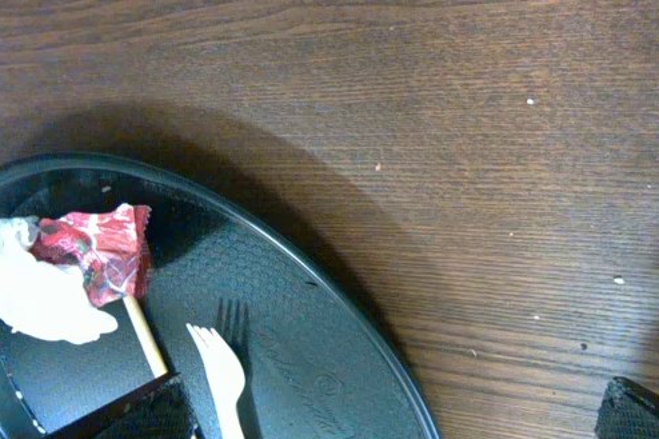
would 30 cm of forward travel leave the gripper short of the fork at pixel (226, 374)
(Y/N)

N

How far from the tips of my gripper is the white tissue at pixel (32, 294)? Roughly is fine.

Close to 0.25 m.

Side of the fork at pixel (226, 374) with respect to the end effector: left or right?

I'm going with left.

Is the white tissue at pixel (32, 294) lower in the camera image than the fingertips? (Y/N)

N.

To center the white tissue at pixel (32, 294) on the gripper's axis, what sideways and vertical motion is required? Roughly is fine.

Go 0.20 m to the left and 0.06 m down.

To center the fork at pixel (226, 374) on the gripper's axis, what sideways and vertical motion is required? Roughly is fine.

To line the gripper up with the fork at pixel (226, 374) in its own frame, it should move 0.10 m to the left and 0.11 m down.

